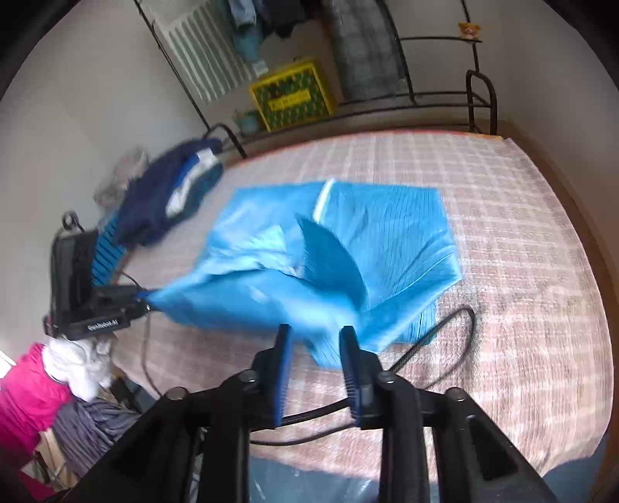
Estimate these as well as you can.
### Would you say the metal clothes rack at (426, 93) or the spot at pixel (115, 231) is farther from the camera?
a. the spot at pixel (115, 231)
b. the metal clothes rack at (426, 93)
b

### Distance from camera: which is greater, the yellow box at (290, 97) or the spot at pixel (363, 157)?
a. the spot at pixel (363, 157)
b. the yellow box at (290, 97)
b

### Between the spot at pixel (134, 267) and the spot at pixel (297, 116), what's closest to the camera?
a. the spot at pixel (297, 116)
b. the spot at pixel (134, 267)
b

